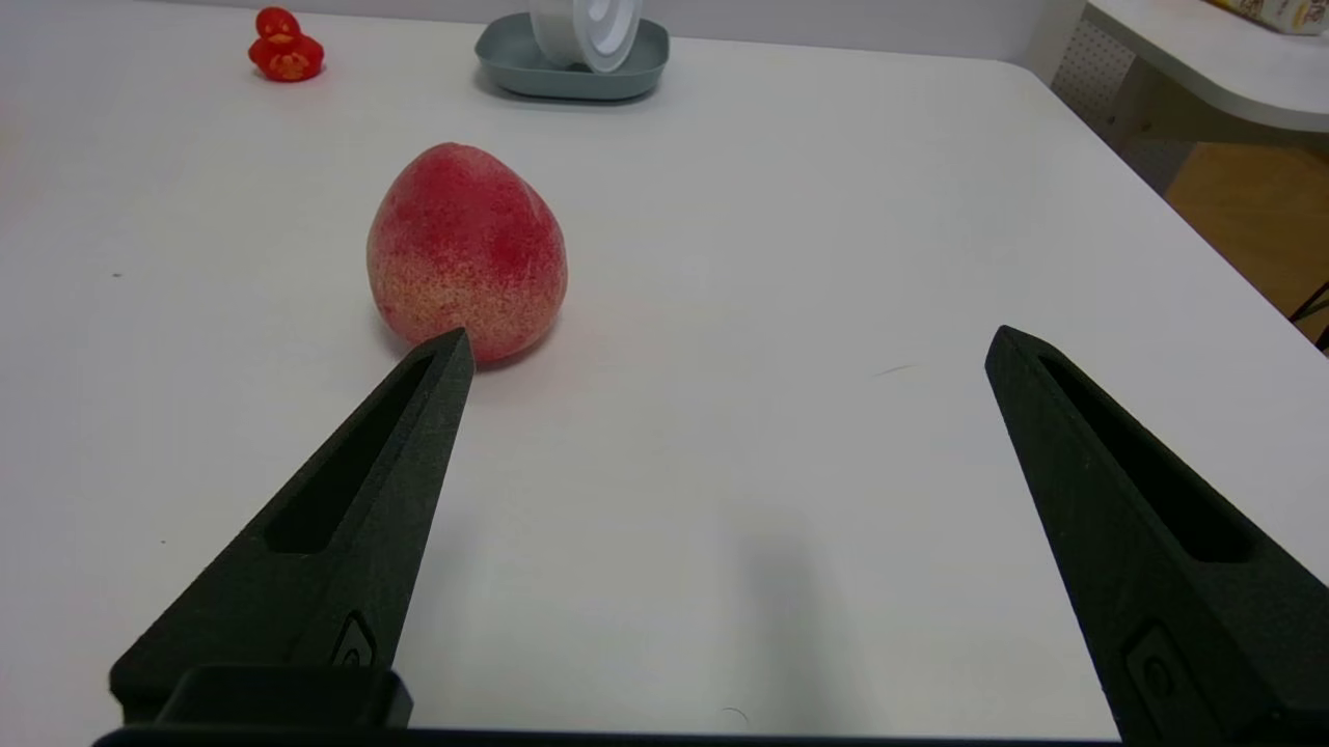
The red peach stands 7.5 cm high.
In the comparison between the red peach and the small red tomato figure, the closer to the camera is the red peach.
